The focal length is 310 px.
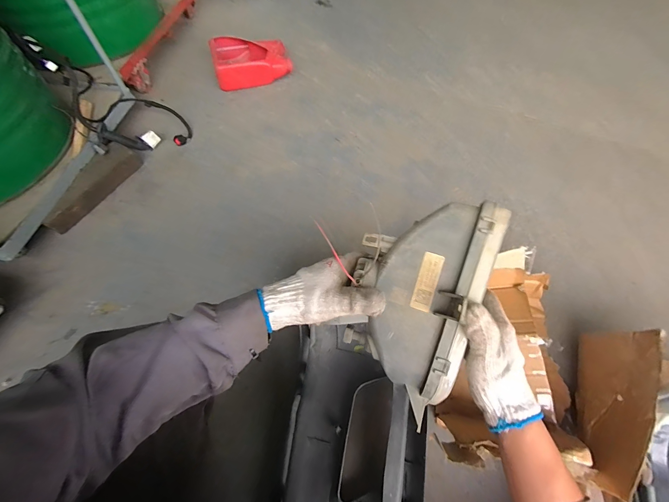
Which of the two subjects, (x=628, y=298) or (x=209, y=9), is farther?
(x=209, y=9)

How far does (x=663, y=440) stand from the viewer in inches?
20.52

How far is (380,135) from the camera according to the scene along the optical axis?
1088mm

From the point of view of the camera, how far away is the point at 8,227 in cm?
77.0

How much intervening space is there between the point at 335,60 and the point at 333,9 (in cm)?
43.2

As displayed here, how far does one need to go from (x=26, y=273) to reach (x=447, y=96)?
145.2 centimetres

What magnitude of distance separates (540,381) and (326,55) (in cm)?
139.5

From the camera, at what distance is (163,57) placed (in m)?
1.247

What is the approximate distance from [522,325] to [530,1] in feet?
6.050

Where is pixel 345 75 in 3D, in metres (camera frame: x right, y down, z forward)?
(0.045, -0.728, 1.268)

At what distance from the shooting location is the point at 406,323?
316 mm

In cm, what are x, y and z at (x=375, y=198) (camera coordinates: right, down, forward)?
(12.7, -16.3, 94.4)

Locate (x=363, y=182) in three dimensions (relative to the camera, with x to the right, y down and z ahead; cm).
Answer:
(9.3, -21.7, 96.9)

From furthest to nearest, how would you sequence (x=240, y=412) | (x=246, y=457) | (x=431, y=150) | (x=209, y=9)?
(x=209, y=9) → (x=431, y=150) → (x=240, y=412) → (x=246, y=457)

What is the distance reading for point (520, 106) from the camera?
1.163 metres

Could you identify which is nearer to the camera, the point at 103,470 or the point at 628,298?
the point at 103,470

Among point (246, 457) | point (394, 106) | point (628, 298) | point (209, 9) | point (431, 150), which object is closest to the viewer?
point (246, 457)

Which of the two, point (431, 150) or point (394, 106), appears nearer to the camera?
point (431, 150)

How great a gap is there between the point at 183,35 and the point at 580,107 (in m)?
1.653

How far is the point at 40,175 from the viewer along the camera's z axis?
84.3 cm

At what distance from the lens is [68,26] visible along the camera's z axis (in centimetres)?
89.9

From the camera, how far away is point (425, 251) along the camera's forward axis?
12.62 inches

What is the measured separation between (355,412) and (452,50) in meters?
1.466
